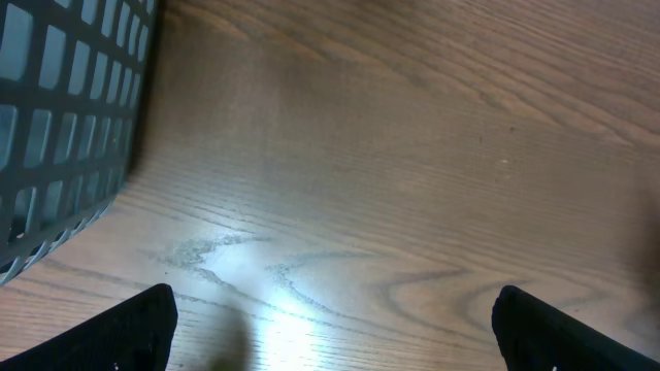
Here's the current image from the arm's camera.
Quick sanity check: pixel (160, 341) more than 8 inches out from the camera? nope
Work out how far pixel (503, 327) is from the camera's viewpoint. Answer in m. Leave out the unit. 0.091
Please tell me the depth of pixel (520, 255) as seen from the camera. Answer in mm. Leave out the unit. 382
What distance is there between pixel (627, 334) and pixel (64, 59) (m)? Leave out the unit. 0.618
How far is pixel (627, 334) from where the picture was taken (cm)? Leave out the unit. 42.1
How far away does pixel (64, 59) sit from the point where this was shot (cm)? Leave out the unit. 15.3
